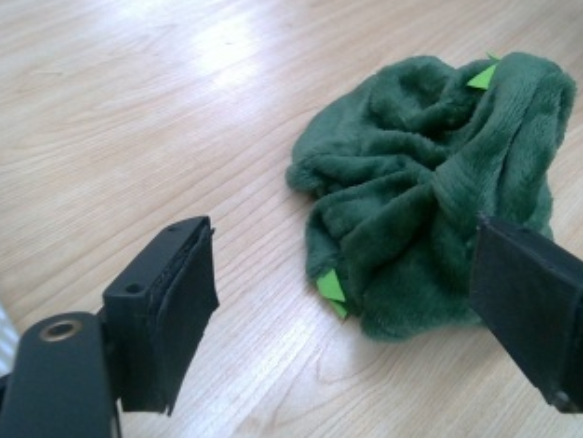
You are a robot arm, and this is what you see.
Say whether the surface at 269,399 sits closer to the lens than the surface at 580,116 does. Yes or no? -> yes
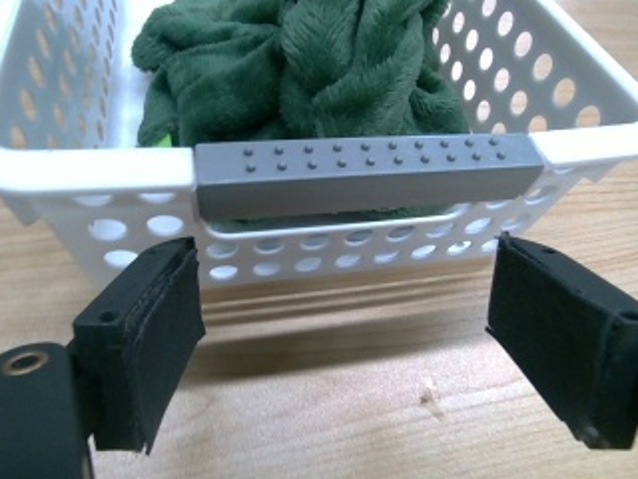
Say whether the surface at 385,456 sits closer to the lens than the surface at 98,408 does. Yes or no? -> no
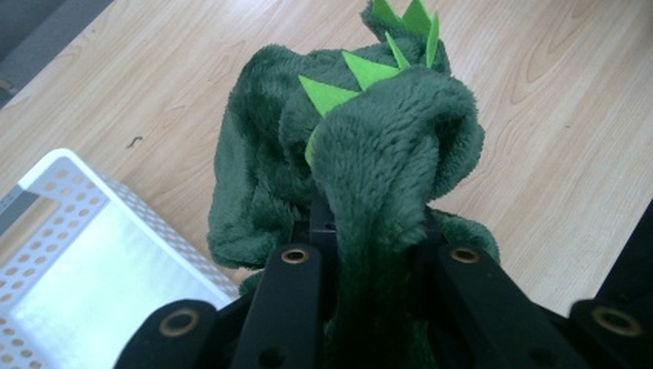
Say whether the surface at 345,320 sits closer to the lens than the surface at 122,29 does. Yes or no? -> yes
